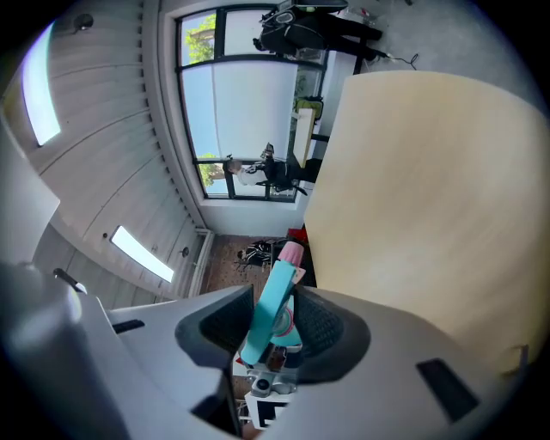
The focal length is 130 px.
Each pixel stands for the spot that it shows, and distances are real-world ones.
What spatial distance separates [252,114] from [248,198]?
1858 millimetres

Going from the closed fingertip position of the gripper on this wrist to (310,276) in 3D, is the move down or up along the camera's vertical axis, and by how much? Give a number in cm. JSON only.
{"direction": "down", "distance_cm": 33.3}

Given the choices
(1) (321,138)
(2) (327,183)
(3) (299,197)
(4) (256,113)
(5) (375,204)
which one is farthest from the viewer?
(3) (299,197)

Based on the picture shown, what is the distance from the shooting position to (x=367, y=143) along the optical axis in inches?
13.81

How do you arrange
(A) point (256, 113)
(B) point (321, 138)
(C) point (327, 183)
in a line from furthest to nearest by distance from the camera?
(A) point (256, 113) → (B) point (321, 138) → (C) point (327, 183)

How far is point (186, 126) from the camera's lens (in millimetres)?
1798

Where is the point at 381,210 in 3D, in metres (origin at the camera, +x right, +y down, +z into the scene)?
(0.312, -0.037, 0.313)

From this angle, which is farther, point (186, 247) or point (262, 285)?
point (262, 285)

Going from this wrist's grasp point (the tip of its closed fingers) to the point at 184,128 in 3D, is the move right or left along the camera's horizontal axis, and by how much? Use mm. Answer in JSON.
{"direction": "left", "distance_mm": 1667}

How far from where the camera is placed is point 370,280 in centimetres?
33.1

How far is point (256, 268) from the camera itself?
3422mm

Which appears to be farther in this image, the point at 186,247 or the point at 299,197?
the point at 299,197

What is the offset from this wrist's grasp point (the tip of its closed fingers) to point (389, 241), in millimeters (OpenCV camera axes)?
(318, -4, 174)

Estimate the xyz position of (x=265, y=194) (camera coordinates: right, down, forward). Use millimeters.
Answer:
(-212, -719, 3140)

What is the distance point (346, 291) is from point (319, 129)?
226.4cm

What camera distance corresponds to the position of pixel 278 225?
143.32 inches

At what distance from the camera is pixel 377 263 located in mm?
315

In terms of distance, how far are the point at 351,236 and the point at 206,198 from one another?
343.0 cm

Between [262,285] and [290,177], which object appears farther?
[262,285]

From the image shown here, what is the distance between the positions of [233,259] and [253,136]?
3091 mm

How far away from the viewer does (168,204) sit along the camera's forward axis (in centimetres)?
217.4

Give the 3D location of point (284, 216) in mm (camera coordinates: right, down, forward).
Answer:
(247, -200, 3366)

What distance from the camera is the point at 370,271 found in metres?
0.34

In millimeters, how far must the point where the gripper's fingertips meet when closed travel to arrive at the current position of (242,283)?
3473

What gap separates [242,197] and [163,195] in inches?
69.36

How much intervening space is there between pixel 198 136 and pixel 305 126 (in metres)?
2.09

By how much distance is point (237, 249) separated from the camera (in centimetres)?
372.1
